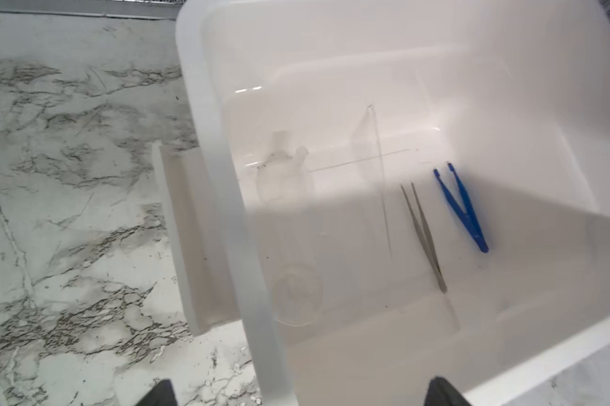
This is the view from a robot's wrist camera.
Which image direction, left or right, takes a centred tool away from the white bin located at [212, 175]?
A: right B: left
A
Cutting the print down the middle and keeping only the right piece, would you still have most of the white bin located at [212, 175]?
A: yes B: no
B
